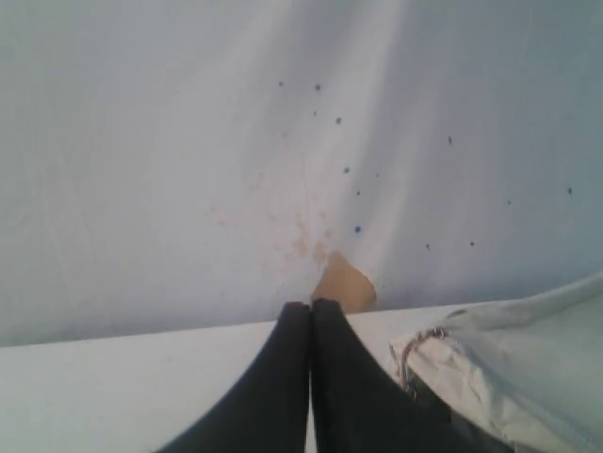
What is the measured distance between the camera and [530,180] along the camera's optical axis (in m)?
0.73

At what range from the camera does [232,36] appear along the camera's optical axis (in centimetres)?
69.3

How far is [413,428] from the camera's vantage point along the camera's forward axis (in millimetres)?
65

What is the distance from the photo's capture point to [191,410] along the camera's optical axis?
1.855 ft

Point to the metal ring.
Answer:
[407, 354]

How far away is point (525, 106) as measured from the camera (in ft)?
2.31

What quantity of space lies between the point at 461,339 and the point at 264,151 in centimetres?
45.1

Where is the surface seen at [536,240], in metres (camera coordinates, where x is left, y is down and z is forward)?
(-0.385, 0.056, 0.761)

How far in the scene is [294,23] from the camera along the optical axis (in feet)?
2.25

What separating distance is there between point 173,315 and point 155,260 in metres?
0.11

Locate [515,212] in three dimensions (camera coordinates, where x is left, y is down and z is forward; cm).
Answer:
(-34.7, 1.1, 75.0)

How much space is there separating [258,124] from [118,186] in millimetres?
253

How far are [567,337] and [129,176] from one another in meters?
0.64

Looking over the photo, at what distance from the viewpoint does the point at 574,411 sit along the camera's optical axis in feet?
1.04

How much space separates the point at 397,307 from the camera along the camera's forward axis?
801mm
